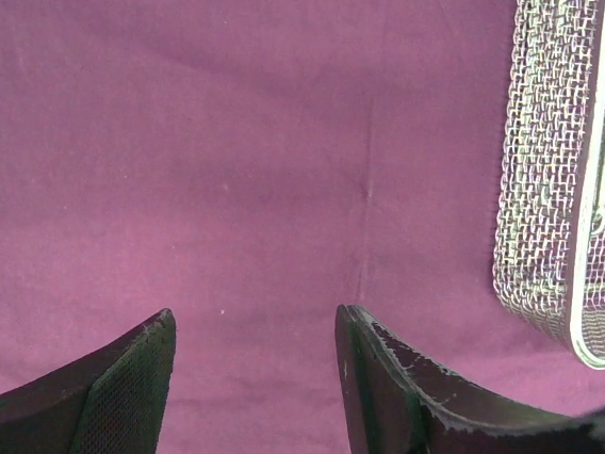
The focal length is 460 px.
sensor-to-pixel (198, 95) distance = 21.7 cm
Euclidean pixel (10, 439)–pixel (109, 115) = 18.1 cm
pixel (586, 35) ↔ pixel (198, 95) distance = 17.7 cm
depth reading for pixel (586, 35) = 20.7 cm
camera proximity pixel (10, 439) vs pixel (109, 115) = Pixel (10, 439)
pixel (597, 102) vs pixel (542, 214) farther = Pixel (542, 214)
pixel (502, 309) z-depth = 28.4 cm
